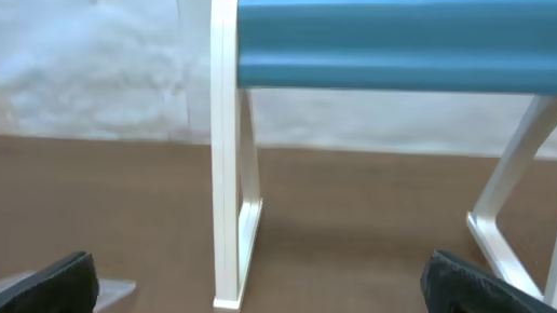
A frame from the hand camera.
(1) depth of the spot at pixel (339, 171)
Solution: Roughly 572 mm
(2) For the log: distance between the stand at pixel (402, 41) and the spot at pixel (351, 63)?
Solution: Roughly 40 mm
(3) Which is nearer to the camera, would you say: the stand at pixel (402, 41) or the spot at pixel (273, 277)?
Solution: The stand at pixel (402, 41)
(4) Identify whichever of the spot at pixel (351, 63) and the spot at pixel (254, 221) lies farther from the camera.
Solution: The spot at pixel (254, 221)
